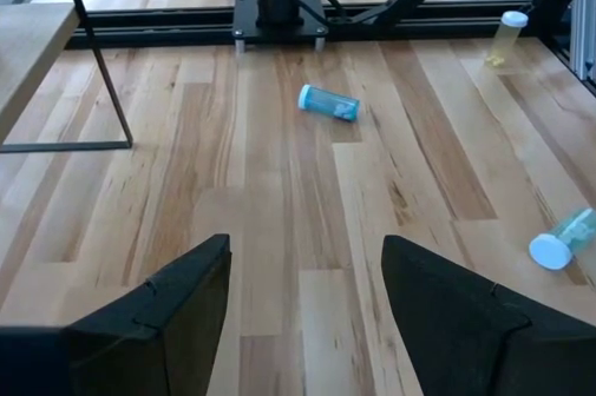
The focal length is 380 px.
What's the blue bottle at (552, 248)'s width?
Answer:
0.025 m
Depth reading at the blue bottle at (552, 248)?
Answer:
0.285 m
